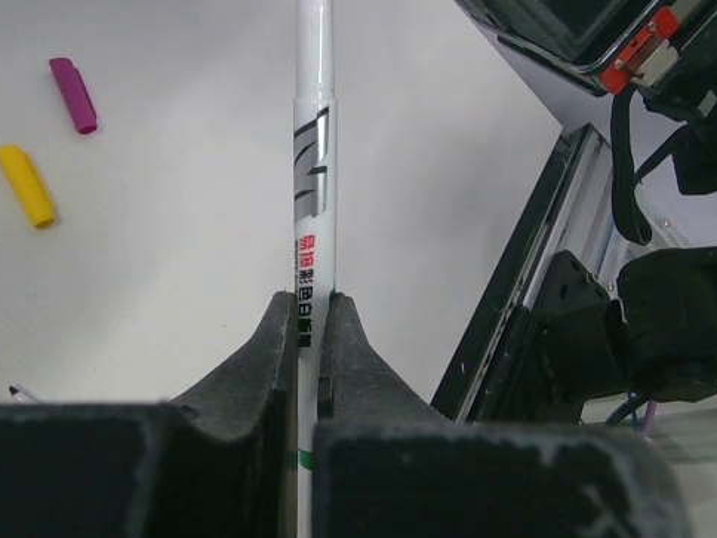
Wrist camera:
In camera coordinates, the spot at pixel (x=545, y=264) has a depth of 0.497 metres.
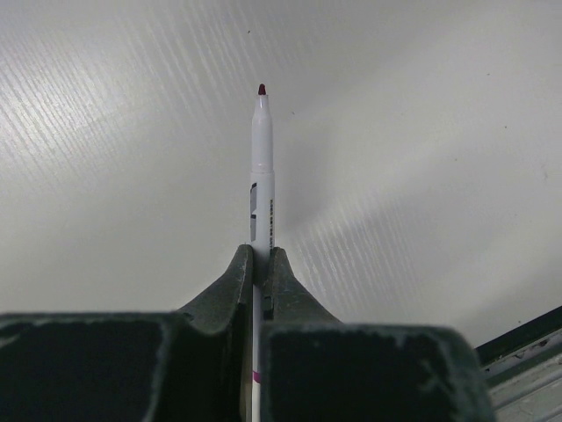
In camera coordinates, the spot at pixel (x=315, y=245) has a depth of 0.206 metres.
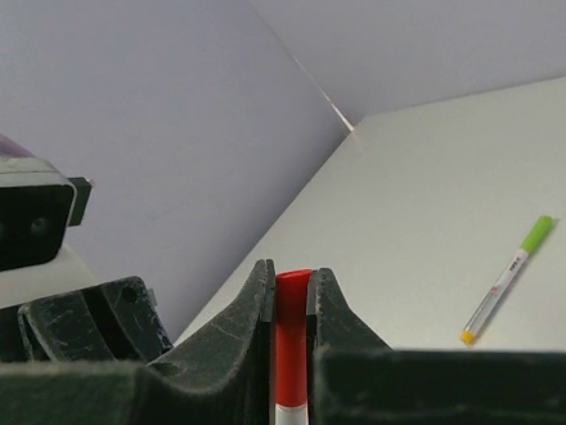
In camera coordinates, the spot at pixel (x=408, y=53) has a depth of 0.748 metres.
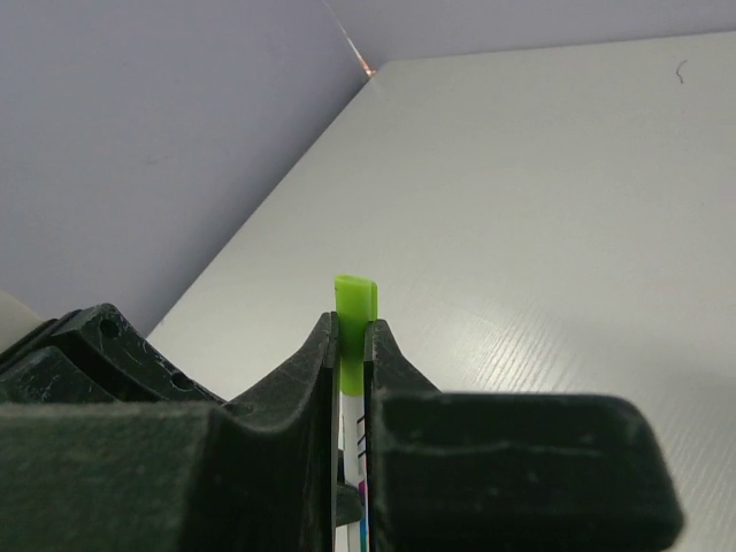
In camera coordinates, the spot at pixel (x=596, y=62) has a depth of 0.505 metres.
